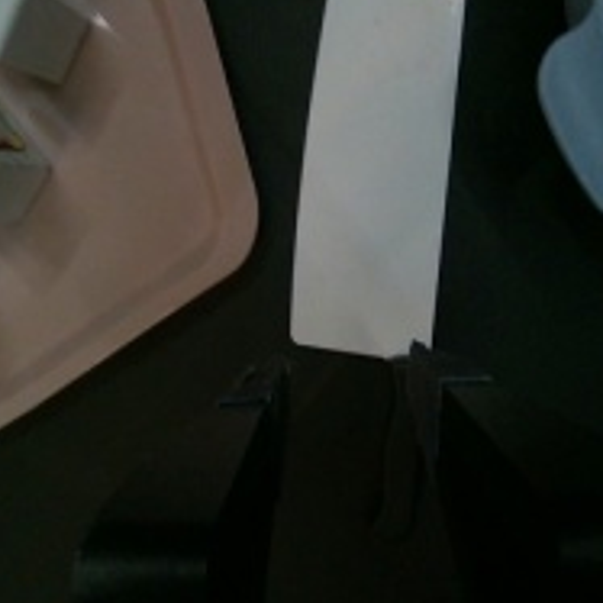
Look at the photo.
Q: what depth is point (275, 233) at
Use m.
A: 0.185 metres
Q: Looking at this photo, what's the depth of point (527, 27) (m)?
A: 0.170 metres
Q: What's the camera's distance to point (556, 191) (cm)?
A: 17.1 centimetres
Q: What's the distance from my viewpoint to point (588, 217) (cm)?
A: 17.0 centimetres
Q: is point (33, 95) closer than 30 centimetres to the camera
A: yes
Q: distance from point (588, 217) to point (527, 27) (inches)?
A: 2.1 inches
